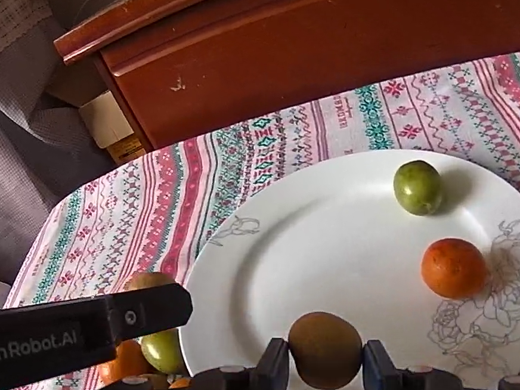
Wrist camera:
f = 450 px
would the green fruit at column 417, row 182 be more than 4cm across

No.

Checking: how far is the green fruit at column 417, row 182 from my camera right now? Round it.

25cm.

checking depth order, the small orange at column 453, row 265 or the white plate nearer the camera?

Pretty sure it's the small orange.

